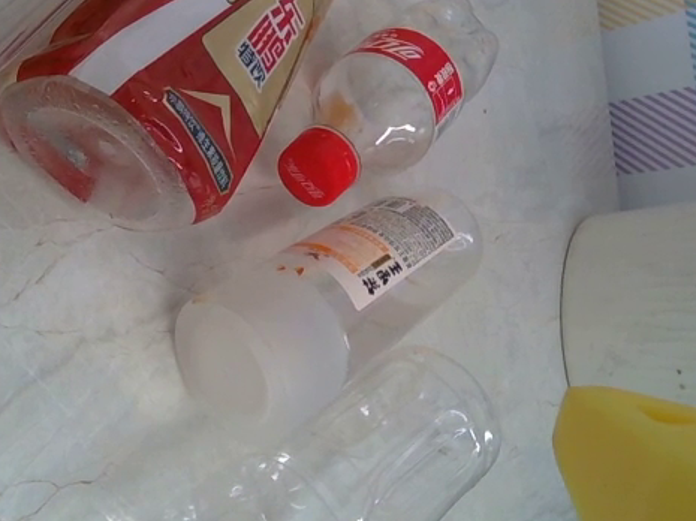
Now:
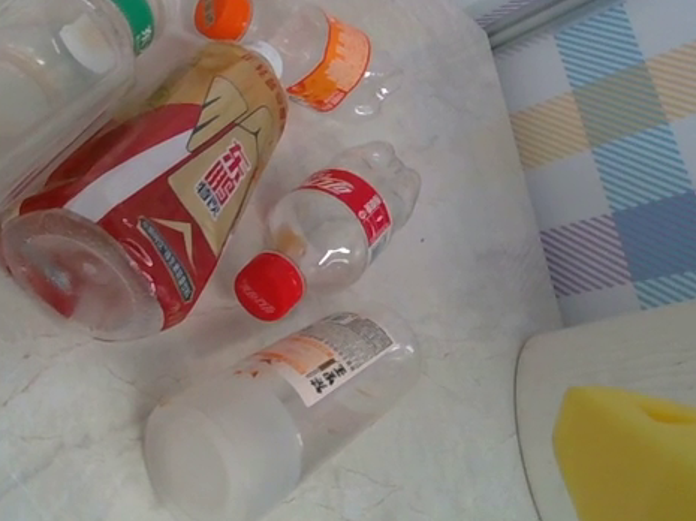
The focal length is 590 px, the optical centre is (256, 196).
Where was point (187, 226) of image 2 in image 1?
[226, 100]
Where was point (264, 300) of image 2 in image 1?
[311, 183]
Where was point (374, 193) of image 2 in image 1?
[447, 60]
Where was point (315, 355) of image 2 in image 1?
[368, 250]
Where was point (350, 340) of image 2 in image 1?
[408, 233]
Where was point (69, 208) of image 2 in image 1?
[76, 76]
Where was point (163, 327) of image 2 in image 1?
[195, 220]
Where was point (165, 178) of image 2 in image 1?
[198, 38]
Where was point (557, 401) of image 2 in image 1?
[609, 288]
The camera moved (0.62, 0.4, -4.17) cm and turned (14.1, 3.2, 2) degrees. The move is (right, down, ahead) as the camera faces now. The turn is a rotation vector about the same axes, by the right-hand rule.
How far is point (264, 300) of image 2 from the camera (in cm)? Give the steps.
Match in image 1: (311, 183)
Lens distortion: small
Without the rotation = (311, 183) rotated by (-14.1, -3.2, -2) degrees = (281, 329)
Parallax in y = 329 - 300 = 29 px
Pixels from centre = 329 - 196 = 133 px
Depth = (focal length · move down - pixels from centre · move ahead) / parallax = (590 · 0.4 - 133 · (-4.17)) / 29 = (236 - (-554.61)) / 29 = 790.61 / 29 = 27.3 cm
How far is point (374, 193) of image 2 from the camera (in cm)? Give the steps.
Match in image 1: (447, 60)
Lens distortion: small
Without the rotation = (447, 60) rotated by (-14.1, -3.2, -2) degrees = (404, 203)
Parallax in x = 404 - 374 = 30 px
Pixels from centre = 404 - 256 = 148 px
Depth = (focal length · move right - pixels from centre · move ahead) / parallax = (590 · 0.62 - 148 · (-4.17)) / 30 = (365.8 - (-617.16)) / 30 = 982.96 / 30 = 32.8 cm
